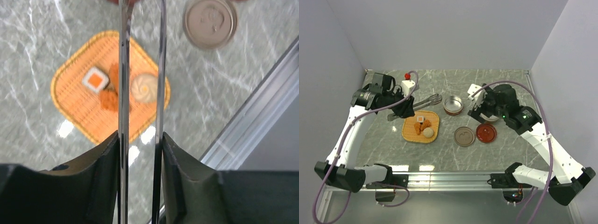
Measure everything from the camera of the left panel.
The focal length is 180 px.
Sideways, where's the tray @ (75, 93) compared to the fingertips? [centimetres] left 14.1 cm
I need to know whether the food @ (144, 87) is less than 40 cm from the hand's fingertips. yes
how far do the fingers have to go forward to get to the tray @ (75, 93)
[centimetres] approximately 17.4 cm
